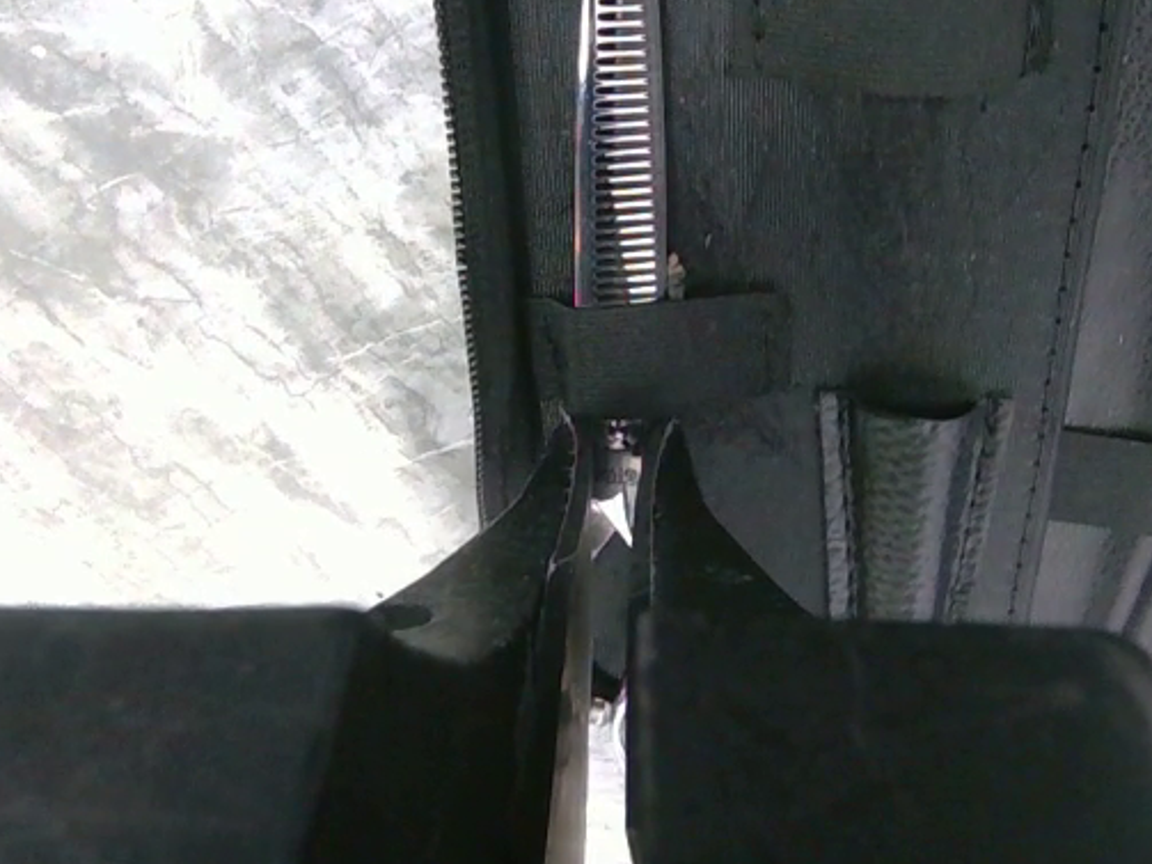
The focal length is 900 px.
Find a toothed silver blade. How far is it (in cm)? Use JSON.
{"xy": [621, 138], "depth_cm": 13.0}
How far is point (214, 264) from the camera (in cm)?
15.1
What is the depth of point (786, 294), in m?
0.138
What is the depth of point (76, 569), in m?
0.184
